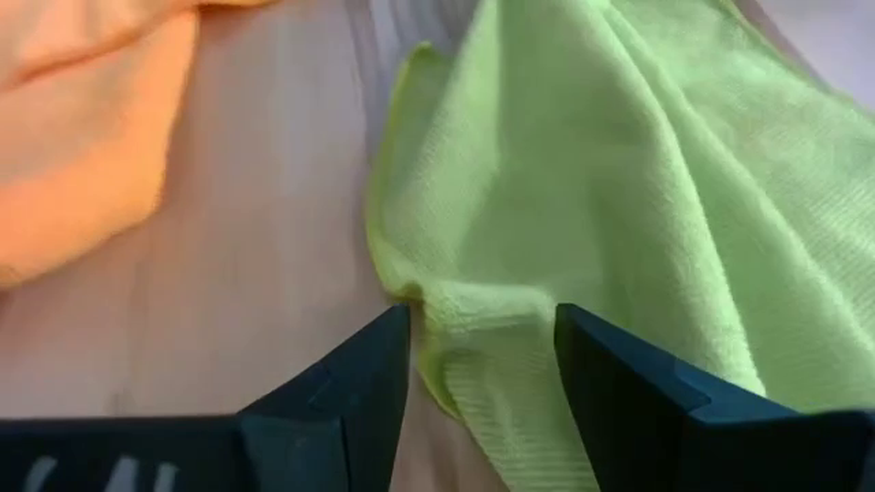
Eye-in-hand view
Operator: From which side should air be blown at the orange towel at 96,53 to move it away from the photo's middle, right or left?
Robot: Right.
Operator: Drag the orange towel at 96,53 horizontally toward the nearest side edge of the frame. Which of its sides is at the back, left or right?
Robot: Right.
